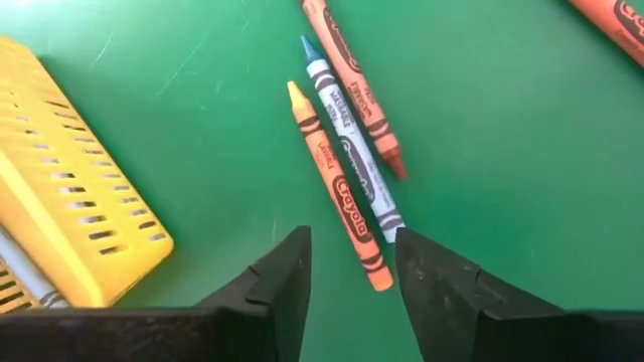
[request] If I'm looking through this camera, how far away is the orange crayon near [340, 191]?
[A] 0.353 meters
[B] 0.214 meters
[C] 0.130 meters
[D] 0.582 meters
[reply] [C]
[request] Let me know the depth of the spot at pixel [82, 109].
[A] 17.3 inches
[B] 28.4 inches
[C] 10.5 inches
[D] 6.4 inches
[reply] [D]
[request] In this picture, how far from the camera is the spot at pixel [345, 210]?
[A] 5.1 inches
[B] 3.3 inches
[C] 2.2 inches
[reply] [A]
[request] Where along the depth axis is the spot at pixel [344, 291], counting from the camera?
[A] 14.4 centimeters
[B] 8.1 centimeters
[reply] [A]
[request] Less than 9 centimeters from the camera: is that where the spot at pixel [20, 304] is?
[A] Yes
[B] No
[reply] [B]
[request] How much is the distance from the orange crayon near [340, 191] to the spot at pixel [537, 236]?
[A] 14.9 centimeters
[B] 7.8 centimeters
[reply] [B]
